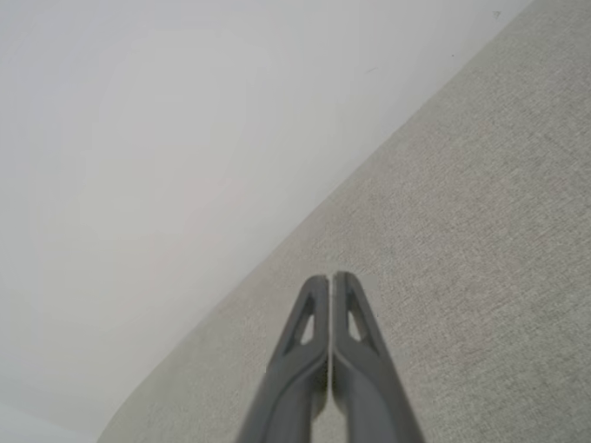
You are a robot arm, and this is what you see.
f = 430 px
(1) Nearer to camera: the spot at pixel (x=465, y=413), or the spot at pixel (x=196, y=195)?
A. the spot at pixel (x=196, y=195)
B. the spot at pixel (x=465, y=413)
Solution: B.
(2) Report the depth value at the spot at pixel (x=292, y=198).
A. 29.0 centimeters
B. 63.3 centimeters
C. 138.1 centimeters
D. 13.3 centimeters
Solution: B.
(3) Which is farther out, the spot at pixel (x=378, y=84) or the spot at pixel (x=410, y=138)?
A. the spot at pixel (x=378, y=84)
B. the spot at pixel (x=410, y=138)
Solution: A.
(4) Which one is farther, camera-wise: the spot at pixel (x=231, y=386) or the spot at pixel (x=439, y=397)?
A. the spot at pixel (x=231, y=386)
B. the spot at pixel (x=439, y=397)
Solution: A.
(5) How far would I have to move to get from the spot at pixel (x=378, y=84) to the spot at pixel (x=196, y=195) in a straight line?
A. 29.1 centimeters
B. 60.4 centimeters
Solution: A.
